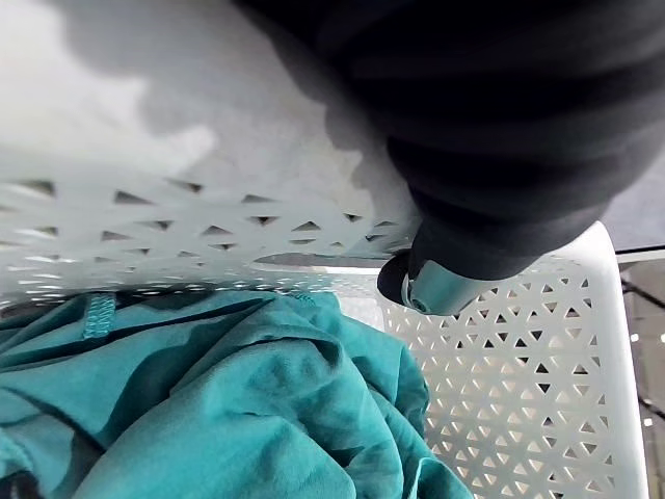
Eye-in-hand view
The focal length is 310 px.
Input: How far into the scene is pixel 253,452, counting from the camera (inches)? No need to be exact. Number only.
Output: 4
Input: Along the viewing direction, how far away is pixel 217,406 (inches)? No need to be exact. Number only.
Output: 4
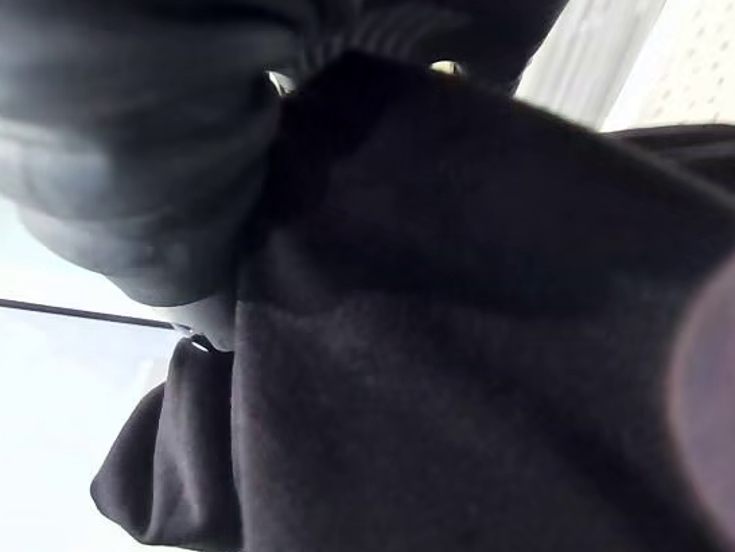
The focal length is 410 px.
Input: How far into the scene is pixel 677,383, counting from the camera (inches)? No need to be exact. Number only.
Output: 2
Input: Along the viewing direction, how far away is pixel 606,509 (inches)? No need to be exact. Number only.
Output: 2
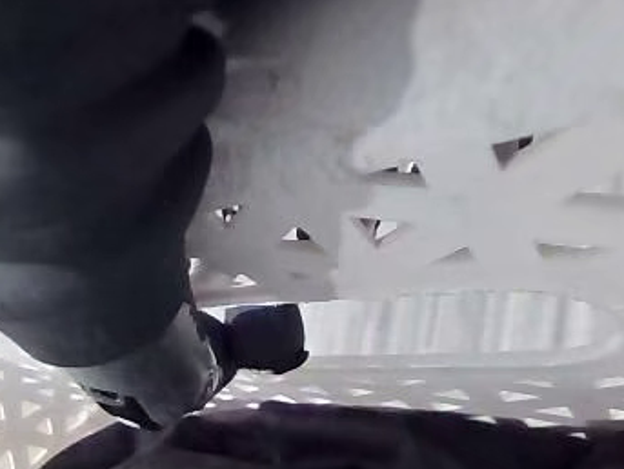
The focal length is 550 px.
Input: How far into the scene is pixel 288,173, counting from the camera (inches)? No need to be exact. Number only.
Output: 3
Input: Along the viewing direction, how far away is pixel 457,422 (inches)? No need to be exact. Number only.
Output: 5
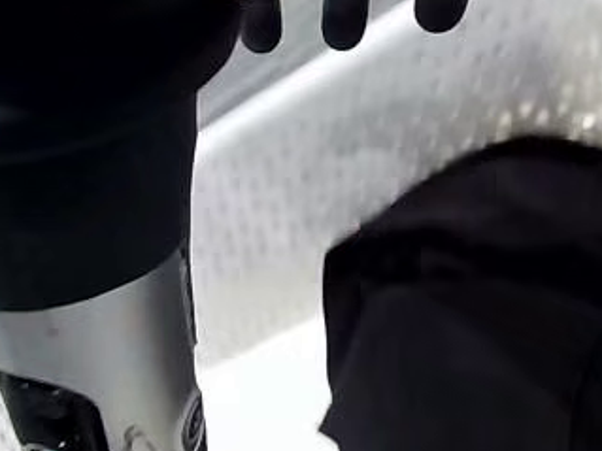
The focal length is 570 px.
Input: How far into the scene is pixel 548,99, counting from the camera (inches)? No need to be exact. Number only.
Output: 8
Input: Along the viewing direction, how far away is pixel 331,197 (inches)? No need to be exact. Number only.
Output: 9
